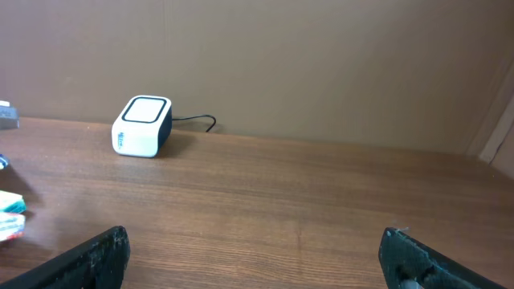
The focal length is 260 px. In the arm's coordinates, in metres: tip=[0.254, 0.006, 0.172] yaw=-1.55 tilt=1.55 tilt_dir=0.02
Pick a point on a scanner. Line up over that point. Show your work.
Scanner: at (144, 127)
Spot straight below the gripper: below the picture
Gap right in the picture ≈ -0.198 m
Gap up in the picture ≈ 0.381 m
Picture right, in the arm's axes = (cos(yaw), sin(yaw)) = (cos(-1.55), sin(-1.55)) = (0.021, -1.000)
Picture up, in the arm's axes = (-sin(yaw), cos(yaw)) = (1.000, 0.021)
Move = gap right × picture right + gap up × picture up = -0.198 × (0.021, -1.000) + 0.381 × (1.000, 0.021) = (0.377, 0.206) m
New position = tip + move = (0.254, 0.006) + (0.377, 0.206) = (0.631, 0.212) m
Distance to move = √(0.377² + 0.206²) = 0.430 m
Lined up already (within 0.02 m)? 0.430 ≥ 0.02, so no
